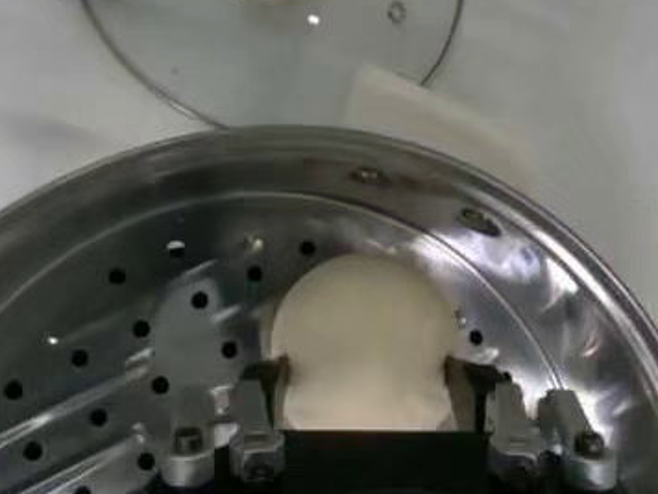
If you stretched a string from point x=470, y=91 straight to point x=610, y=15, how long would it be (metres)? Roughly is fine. 0.15 metres
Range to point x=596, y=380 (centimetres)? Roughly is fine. 23 centimetres
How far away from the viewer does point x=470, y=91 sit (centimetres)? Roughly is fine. 45 centimetres
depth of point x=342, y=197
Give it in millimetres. 237 millimetres
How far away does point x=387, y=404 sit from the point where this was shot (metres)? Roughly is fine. 0.22 metres
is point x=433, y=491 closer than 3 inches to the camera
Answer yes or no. No
